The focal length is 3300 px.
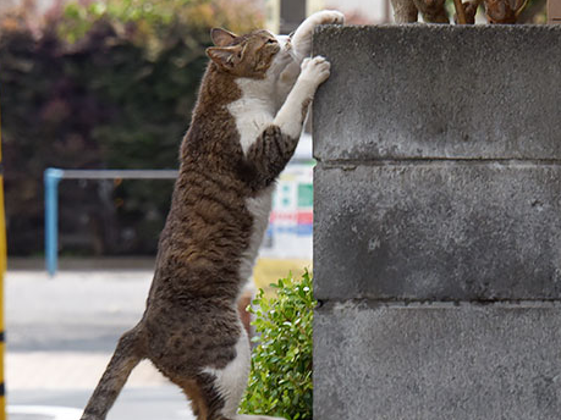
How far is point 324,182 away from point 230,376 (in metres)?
0.75

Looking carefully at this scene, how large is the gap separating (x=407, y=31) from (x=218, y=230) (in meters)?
0.88

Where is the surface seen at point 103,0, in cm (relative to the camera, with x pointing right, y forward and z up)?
(-310, 5760, 366)

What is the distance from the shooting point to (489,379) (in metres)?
7.65

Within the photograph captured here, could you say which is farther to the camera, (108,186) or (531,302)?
(108,186)

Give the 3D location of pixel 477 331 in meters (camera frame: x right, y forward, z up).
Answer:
(0.46, 7.66, -0.28)

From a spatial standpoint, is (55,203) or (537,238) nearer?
(537,238)

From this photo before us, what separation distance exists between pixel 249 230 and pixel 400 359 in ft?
2.53

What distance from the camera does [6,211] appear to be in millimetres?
55228

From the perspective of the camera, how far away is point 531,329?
25.0 ft

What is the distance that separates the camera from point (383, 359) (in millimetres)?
7675

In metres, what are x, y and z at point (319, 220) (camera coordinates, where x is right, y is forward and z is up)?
(0.09, 7.70, -0.02)

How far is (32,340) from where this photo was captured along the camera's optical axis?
34.9 metres

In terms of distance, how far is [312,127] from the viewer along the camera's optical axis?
785 cm

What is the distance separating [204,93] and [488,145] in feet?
3.82

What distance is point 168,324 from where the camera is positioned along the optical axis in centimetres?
832

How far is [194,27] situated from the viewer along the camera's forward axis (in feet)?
177

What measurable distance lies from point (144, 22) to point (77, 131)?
2.18 metres

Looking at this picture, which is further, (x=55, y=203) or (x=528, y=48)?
(x=55, y=203)

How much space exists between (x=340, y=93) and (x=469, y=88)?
0.99 ft

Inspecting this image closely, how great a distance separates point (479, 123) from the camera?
25.1ft
